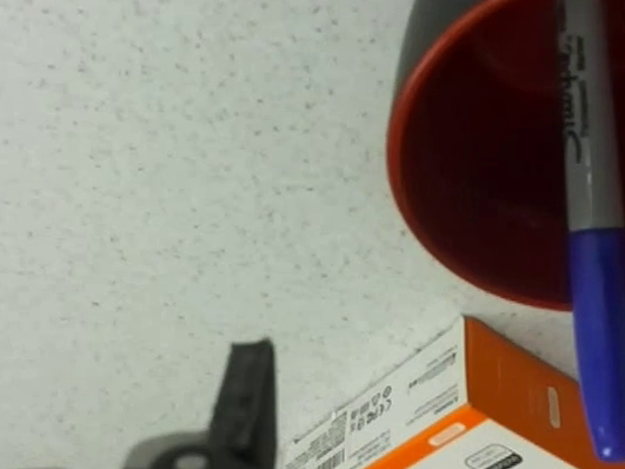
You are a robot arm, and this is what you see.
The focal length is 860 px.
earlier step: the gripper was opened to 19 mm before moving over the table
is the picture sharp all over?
no, it's a bit soft overall and the dark part at the bottom left is really blurry.

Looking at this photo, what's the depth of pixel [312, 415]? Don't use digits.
Fifteen inches

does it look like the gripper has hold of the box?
no, doesn't look like it

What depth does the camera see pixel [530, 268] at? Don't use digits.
Eight inches

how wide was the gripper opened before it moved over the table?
19 mm

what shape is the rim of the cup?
it's round, though part of it is cut off by the edge of the photo.

